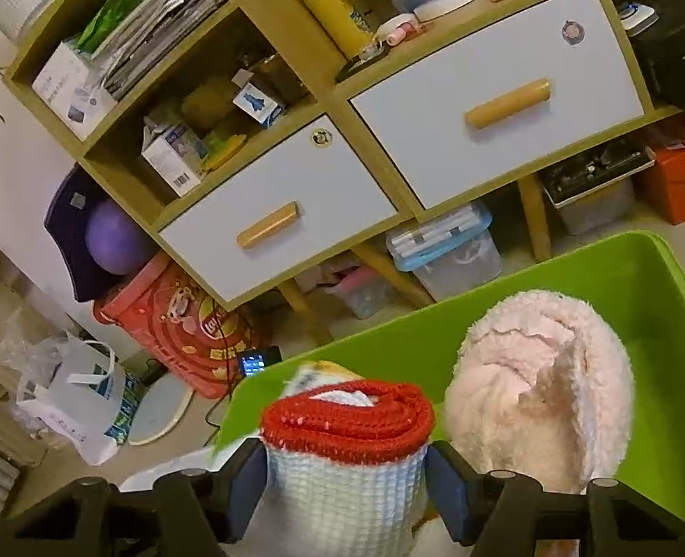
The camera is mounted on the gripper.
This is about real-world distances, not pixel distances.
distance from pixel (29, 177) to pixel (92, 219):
16.8 inches
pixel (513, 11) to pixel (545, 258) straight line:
16.4 inches
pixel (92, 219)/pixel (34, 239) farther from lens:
pixel (34, 239)
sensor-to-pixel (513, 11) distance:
19.6 inches
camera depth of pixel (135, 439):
46.5 inches
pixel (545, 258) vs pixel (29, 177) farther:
pixel (29, 177)
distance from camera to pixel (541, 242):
29.1 inches
